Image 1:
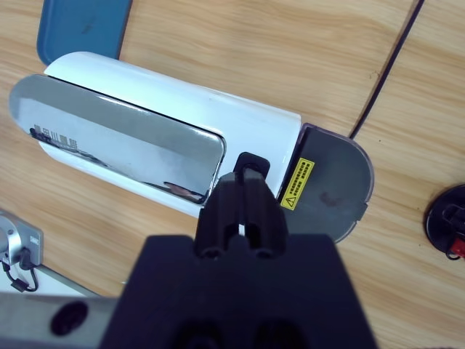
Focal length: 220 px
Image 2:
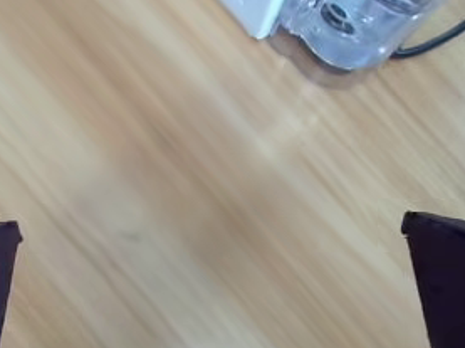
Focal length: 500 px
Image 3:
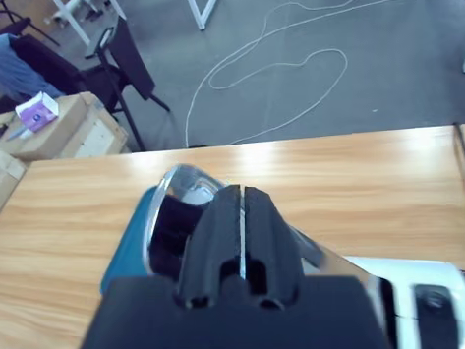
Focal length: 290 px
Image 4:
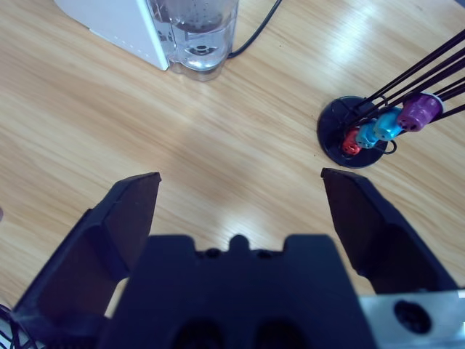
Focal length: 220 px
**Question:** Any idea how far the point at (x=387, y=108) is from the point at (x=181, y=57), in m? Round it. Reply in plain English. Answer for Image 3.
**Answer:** About 1.82m, straight-line.

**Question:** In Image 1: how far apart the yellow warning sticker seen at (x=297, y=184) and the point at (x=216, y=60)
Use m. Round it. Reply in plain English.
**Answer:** My estimate is 0.26m.

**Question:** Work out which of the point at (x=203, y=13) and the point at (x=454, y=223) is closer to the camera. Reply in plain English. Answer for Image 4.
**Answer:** It's the point at (x=203, y=13).

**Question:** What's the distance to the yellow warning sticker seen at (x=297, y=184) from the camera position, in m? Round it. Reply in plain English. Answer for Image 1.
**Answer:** I'd say 0.18m.

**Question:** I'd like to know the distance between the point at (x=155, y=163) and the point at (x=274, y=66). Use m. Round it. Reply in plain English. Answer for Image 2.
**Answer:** Close to 0.11m.

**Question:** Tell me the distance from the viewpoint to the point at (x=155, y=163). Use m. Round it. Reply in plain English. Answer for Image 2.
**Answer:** Somewhere near 0.32m.

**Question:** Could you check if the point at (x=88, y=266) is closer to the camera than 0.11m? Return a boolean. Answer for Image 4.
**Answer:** True

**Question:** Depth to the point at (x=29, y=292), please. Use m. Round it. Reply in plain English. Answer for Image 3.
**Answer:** Somewhere near 0.56m.

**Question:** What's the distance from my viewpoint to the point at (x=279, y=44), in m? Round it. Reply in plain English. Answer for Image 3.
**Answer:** It's roughly 2.29m from the lens.

